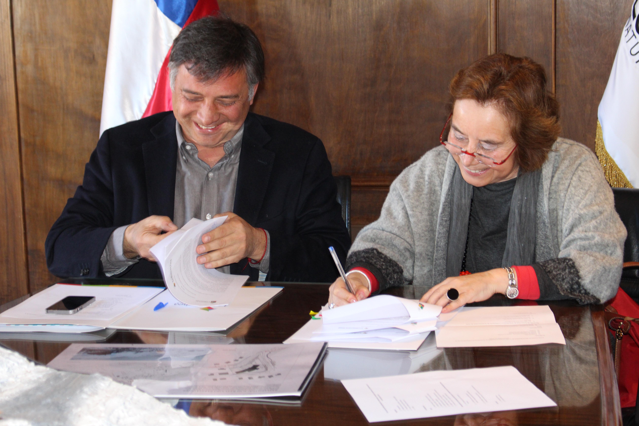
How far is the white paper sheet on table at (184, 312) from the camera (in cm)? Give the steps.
Endpoints: (108, 326), (282, 288)
True size: about 32.4 cm
Apparent size = sqrt((282 - 108)^2 + (326 - 288)^2) = 178 px
Focal length: about 1390 px
Depth = focal length * true size / apparent size = 1390 * 32.4 / 178 = 253.0 cm
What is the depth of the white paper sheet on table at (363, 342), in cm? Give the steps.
Endpoints: (298, 330), (421, 343)
True size: about 21.0 cm
Apparent size = sqrt((421 - 298)^2 + (343 - 330)^2) = 124 px
Depth = focal length * true size / apparent size = 1390 * 21.0 / 124 = 235.4 cm
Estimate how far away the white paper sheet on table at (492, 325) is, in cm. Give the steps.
Endpoints: (435, 332), (560, 328)
True size: about 21.6 cm
Apparent size = sqrt((560 - 435)^2 + (332 - 328)^2) = 125 px
Depth = focal length * true size / apparent size = 1390 * 21.6 / 125 = 240.2 cm
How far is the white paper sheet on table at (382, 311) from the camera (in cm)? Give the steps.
Endpoints: (322, 311), (442, 307)
True size: about 20.9 cm
Apparent size = sqrt((442 - 322)^2 + (311 - 307)^2) = 120 px
Depth = focal length * true size / apparent size = 1390 * 20.9 / 120 = 242.1 cm
